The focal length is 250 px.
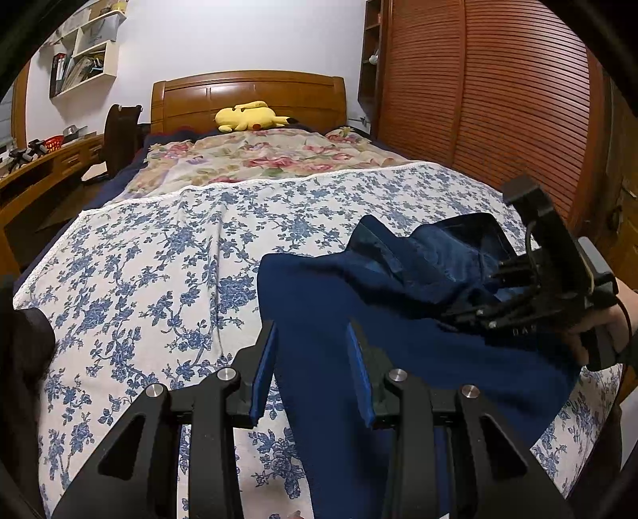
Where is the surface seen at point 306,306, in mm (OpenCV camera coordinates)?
(-6, 37, 238)

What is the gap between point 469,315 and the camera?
0.683ft

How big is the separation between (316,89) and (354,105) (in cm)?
36.7

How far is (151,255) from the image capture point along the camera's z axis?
304mm

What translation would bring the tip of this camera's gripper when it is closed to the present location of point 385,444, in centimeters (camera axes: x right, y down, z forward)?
(5.0, 8.6, 0.1)

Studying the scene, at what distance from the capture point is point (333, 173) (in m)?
0.66

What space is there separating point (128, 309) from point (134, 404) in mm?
228

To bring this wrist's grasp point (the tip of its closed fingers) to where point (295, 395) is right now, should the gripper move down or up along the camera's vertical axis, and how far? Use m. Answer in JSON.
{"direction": "down", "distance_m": 0.058}

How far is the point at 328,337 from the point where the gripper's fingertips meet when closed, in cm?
8.4

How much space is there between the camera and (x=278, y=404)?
0.16 m

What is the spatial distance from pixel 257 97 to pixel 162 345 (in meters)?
1.63

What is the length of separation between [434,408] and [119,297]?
12.99 inches

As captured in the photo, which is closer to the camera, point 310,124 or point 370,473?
point 370,473

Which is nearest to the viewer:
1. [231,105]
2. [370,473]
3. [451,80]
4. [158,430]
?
[158,430]

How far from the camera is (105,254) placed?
0.30 m

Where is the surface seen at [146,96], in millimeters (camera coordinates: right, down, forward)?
(-1095, -1139, 1037)

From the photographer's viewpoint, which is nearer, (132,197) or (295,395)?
(295,395)

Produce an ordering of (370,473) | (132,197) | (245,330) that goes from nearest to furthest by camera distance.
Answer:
(370,473) → (245,330) → (132,197)

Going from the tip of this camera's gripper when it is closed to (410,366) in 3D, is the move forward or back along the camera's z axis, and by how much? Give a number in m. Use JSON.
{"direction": "forward", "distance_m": 0.055}

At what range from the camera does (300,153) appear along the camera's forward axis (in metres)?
0.97

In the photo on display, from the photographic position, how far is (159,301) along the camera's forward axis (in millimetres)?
236

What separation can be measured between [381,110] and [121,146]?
1487 millimetres

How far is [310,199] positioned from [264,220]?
133 mm

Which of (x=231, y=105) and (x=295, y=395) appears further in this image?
(x=231, y=105)

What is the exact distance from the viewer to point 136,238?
337 millimetres

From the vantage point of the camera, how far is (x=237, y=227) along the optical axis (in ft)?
1.27

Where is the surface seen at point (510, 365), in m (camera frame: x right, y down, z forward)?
(0.195, 0.095, 0.170)
